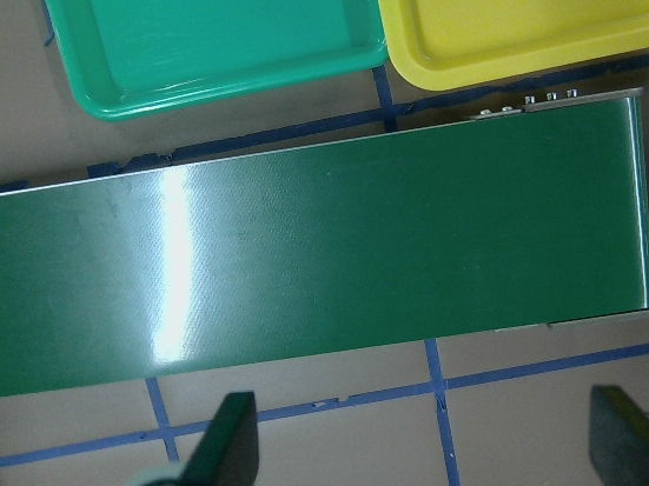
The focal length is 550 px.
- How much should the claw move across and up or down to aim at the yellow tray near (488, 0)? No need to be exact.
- Slide 3 inches right and 7 inches up.
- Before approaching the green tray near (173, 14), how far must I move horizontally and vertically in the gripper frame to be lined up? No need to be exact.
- Move the gripper 7 inches left and 7 inches up.
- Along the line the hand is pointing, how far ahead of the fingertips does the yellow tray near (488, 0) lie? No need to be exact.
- Roughly 11 inches.
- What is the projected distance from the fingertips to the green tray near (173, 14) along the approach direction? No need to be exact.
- I'd say 11 inches.
